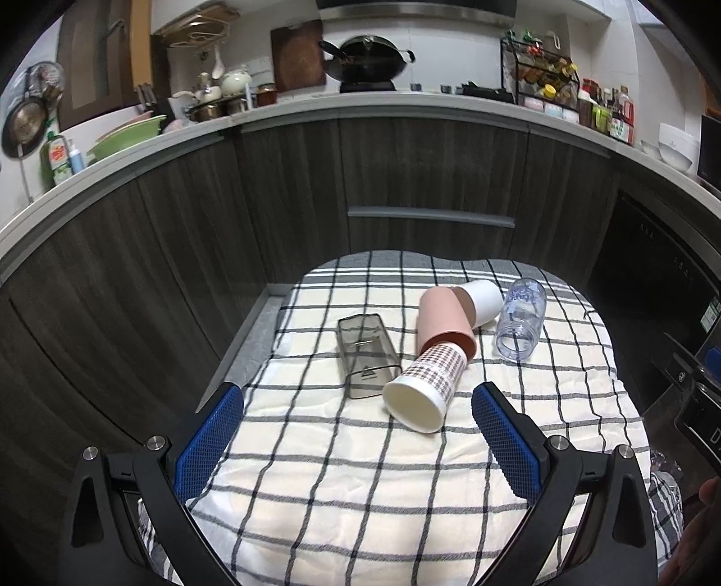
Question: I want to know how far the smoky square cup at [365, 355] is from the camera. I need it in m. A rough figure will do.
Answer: 0.32 metres.

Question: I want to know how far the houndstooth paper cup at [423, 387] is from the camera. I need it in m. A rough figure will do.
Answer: 0.25 metres.

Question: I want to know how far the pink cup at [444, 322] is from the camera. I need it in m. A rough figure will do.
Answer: 0.32 metres.

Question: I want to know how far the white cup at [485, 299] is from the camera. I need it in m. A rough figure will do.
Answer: 0.36 metres.

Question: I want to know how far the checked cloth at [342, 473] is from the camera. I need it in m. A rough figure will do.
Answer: 0.25 metres.

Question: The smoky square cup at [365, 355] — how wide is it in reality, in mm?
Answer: I'd put it at 67 millimetres.

